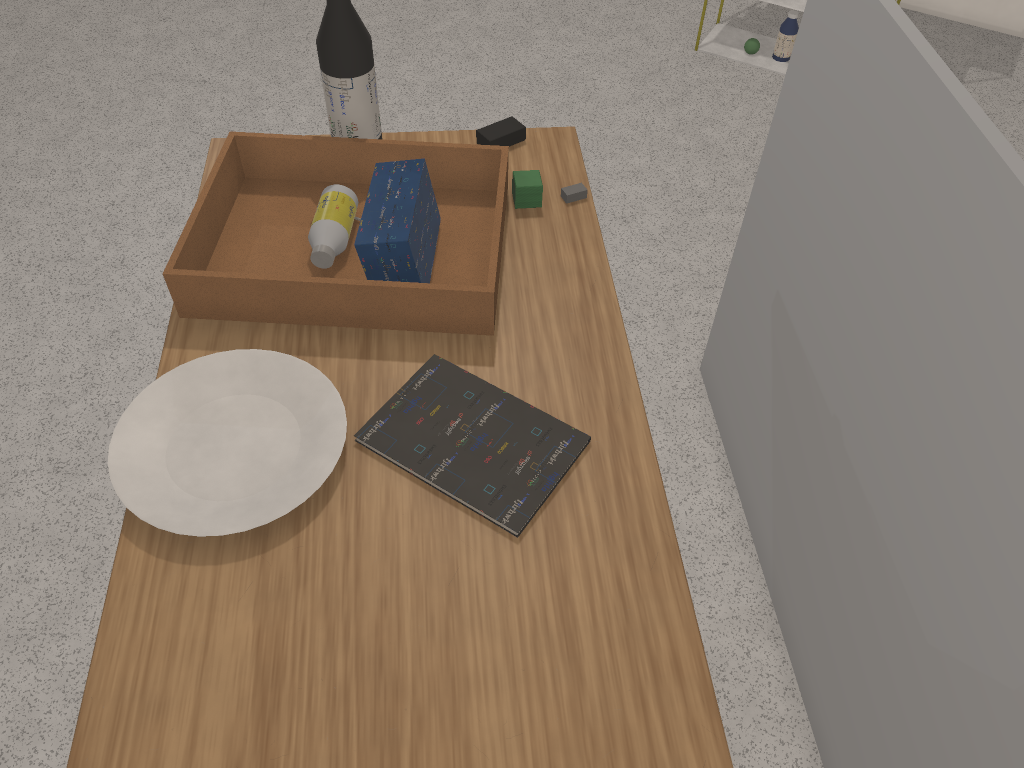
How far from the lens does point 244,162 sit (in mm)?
1247

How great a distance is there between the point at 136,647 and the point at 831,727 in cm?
103.5

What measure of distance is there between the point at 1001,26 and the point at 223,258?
291.8 cm

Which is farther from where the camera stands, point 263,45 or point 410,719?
point 263,45

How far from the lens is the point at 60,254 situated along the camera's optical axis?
209.3cm

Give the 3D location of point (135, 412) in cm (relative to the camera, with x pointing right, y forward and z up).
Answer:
(-42.3, 95.7, -3.2)

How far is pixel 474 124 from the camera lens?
98.35 inches

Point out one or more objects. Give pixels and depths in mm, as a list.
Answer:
- bottle (332, 224): 1125 mm
- box (502, 133): 1319 mm

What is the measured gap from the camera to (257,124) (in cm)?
247.2

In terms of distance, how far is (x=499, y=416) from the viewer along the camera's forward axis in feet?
3.21

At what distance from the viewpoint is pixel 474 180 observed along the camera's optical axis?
1.25 metres

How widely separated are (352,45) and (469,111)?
1.44m

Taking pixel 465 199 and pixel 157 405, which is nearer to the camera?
pixel 157 405

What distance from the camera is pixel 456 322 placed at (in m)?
1.06

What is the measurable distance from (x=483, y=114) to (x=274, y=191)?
1411 millimetres

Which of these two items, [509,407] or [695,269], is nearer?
[509,407]

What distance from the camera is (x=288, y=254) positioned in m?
1.16

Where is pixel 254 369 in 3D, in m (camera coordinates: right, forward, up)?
(-0.305, 1.010, 0.017)
